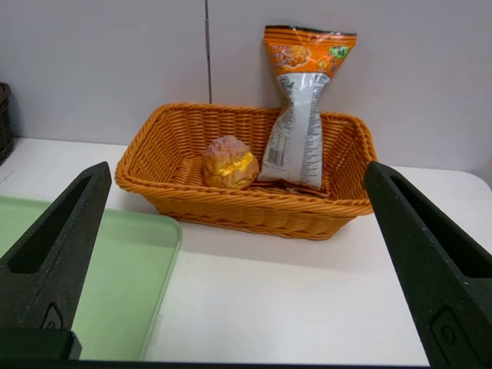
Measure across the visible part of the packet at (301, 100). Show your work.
Real size: about 18.8 cm
Edge pixels: (291, 182), (311, 28)
Size in pixels = sqrt((311 - 291)^2 + (182 - 28)^2) = 155 px
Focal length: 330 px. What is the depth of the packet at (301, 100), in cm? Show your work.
Distance = focal length * real size / size in pixels = 330 * 18.8 / 155 = 40.0 cm
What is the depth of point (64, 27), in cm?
46.2
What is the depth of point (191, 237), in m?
0.42
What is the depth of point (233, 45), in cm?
43.4
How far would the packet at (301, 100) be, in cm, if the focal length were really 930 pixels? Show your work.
Distance = focal length * real size / size in pixels = 930 * 18.8 / 155 = 112.8 cm
